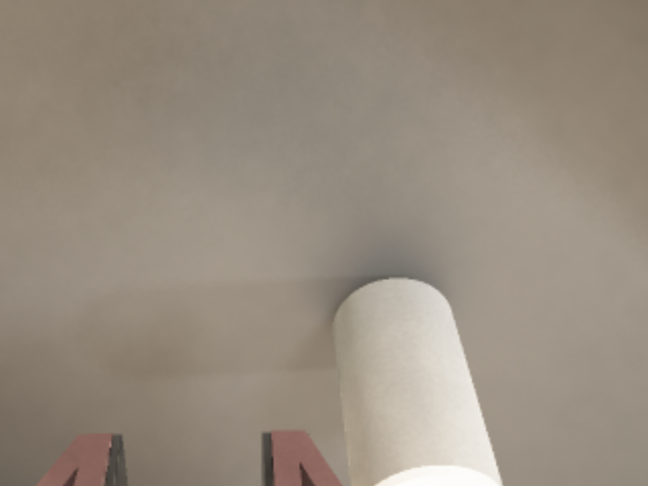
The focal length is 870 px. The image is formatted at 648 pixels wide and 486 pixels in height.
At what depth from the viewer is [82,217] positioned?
0.442ft

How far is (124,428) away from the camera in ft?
0.53

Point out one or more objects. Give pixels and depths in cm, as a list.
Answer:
- bin (183,181): 13.2 cm
- cylinder (414,424): 11.9 cm

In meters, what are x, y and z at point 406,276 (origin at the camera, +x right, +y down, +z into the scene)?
(0.014, 0.006, 0.146)

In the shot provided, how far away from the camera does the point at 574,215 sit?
14.1 cm

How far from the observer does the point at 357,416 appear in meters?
0.13

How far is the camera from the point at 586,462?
0.18m

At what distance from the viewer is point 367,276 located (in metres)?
0.15

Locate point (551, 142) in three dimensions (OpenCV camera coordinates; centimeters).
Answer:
(3.4, -1.5, 13.3)

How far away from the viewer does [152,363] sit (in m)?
0.15

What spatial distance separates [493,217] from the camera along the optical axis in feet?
0.46
